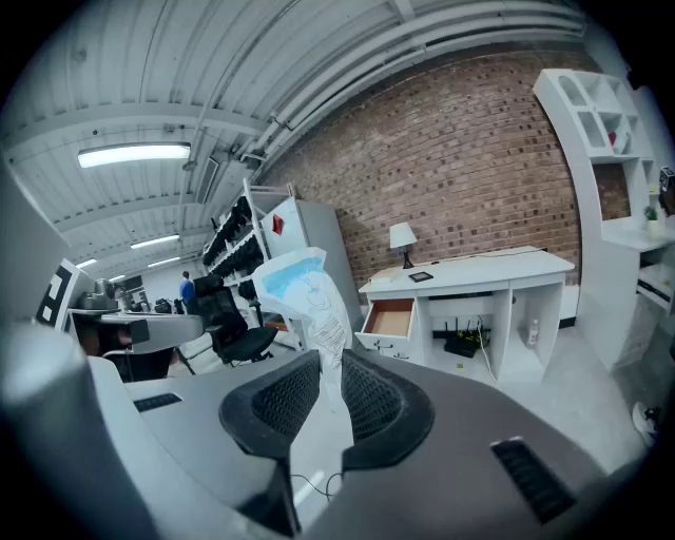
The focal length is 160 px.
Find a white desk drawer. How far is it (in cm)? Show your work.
Position in the image: (390, 321)
Opposite edges: (364, 323), (412, 328)
Size in the image = √((412 − 364)² + (328 − 323)²) = 48 px
Real size ≈ 30.0 cm
Depth = focal length × real size ÷ size in the image = 160 × 30.0 ÷ 48 = 100.0 cm
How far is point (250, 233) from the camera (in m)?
1.474
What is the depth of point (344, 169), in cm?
143.3
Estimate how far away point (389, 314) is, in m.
1.040
